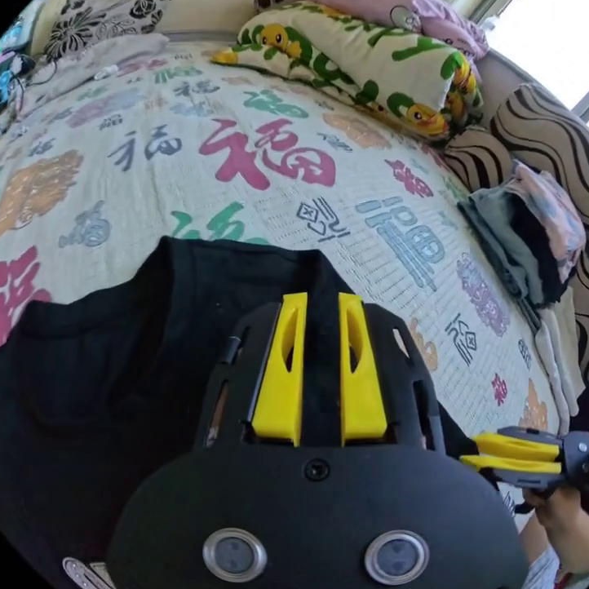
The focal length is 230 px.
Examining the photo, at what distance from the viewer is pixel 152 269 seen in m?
0.171

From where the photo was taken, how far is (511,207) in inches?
15.02

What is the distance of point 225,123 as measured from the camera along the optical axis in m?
0.338

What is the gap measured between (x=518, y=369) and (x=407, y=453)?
46.6 centimetres

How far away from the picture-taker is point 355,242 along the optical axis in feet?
0.932

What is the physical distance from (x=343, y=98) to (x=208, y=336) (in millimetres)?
844

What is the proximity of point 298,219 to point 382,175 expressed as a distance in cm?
25.8

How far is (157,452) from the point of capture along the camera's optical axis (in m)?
0.131

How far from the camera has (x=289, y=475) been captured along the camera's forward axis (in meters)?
0.046

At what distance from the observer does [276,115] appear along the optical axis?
400 mm

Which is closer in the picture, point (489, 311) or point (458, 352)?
point (458, 352)

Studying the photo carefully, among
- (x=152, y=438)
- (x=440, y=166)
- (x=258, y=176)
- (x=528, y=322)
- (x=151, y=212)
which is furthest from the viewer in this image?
(x=440, y=166)

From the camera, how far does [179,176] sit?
255mm

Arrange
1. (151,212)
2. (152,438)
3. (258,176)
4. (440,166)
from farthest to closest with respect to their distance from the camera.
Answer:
(440,166) > (258,176) > (151,212) > (152,438)

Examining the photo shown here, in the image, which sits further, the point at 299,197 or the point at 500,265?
the point at 500,265

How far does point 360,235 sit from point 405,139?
2.005ft

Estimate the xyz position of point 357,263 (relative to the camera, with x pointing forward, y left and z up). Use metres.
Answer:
(0.268, -0.076, 0.037)

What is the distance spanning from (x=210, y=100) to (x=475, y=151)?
2.733 feet

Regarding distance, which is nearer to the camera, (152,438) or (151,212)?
(152,438)

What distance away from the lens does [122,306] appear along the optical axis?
0.555ft

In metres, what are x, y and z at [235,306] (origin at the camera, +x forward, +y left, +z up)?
(0.195, 0.051, -0.010)

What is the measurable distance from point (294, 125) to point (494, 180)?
68.1cm

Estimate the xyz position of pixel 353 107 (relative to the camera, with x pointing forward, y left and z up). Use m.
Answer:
(0.606, -0.181, 0.640)
